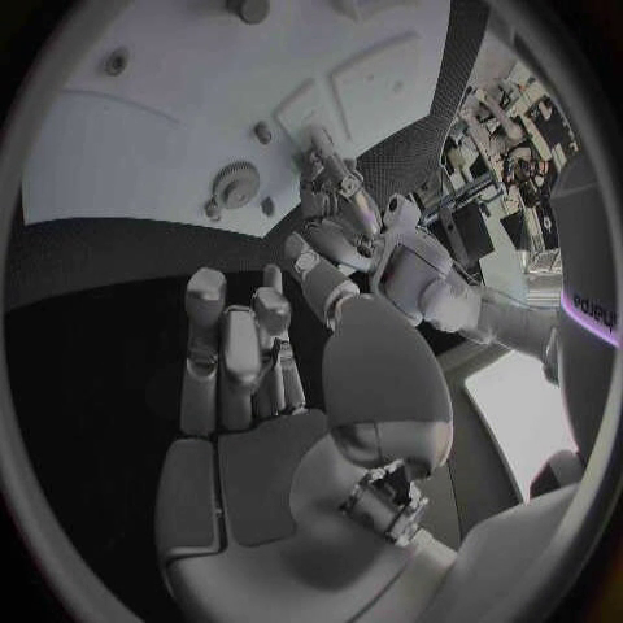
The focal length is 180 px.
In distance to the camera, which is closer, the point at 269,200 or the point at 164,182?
the point at 164,182

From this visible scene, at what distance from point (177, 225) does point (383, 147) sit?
359 millimetres

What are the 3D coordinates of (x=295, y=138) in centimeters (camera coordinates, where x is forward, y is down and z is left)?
(16.6, -16.1, 1.3)

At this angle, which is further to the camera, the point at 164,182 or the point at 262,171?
the point at 262,171

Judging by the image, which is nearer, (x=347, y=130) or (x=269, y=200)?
(x=347, y=130)

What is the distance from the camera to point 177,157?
11.4cm

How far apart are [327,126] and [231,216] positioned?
0.569 feet

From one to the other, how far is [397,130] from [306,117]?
0.622 ft

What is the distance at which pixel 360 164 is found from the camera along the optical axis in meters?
0.28

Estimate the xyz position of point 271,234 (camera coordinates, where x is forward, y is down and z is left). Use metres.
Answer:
(0.380, -0.140, 0.079)

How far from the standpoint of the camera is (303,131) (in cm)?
16.1

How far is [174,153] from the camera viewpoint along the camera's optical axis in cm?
10.9

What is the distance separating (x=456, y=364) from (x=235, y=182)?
2866mm

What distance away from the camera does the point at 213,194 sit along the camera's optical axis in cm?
18.4

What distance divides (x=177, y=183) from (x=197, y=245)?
13.1cm

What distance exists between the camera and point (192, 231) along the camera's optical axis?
0.22m

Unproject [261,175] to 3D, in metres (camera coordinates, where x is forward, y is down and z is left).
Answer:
(0.205, -0.146, 0.061)

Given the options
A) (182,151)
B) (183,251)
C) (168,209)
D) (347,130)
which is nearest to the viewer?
(182,151)

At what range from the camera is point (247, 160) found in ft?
0.56

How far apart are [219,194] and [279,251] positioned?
1.050ft

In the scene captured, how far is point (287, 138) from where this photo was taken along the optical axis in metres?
0.17

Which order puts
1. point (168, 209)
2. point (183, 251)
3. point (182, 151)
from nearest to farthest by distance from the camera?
point (182, 151) → point (168, 209) → point (183, 251)

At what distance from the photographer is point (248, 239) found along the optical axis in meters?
0.34
